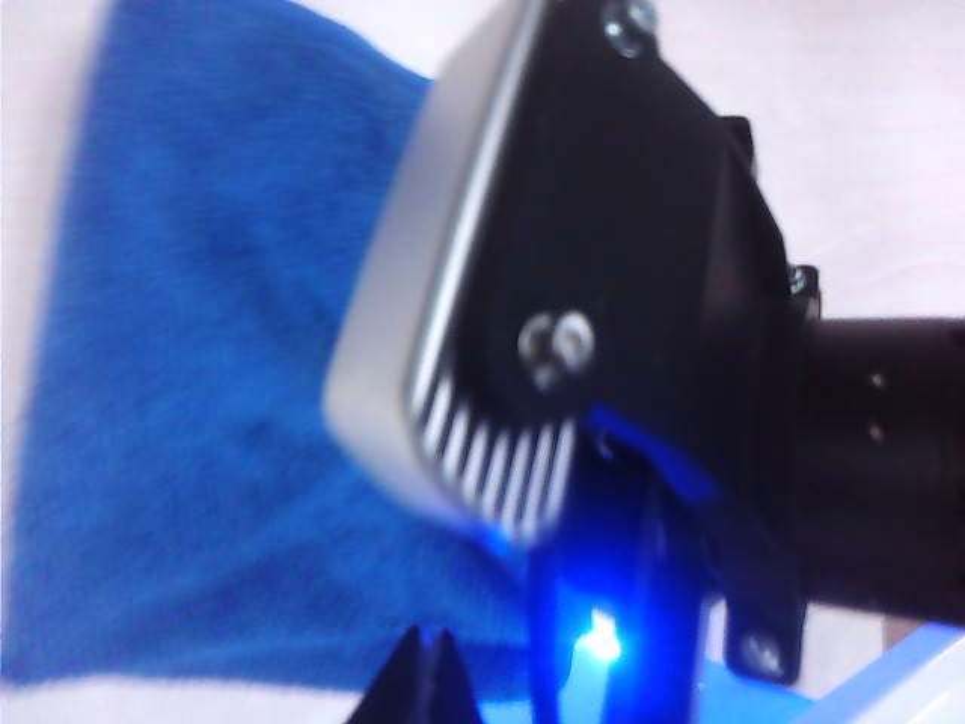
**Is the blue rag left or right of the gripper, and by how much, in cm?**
Approximately 6.3 cm to the left.

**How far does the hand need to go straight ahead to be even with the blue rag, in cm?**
I'd say 6.1 cm.

